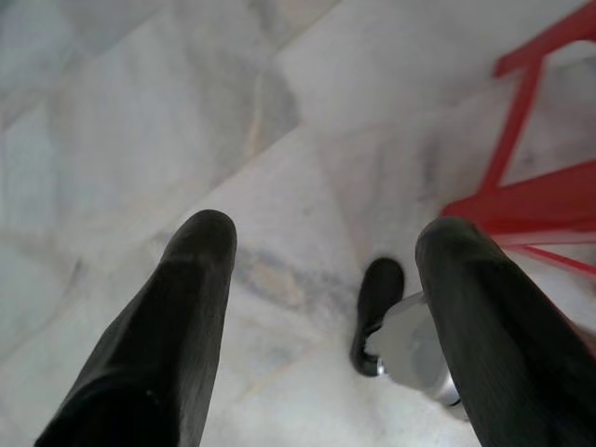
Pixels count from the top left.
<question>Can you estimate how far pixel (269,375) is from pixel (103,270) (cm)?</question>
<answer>~34.9cm.</answer>
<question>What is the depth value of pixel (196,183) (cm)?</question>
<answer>~66.0cm.</answer>
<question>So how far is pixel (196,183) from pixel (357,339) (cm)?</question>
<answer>~38.2cm.</answer>
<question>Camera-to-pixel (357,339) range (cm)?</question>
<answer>~61.0cm.</answer>
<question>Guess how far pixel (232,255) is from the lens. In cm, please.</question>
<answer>~10.1cm.</answer>
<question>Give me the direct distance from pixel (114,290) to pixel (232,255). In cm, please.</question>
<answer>~65.6cm.</answer>
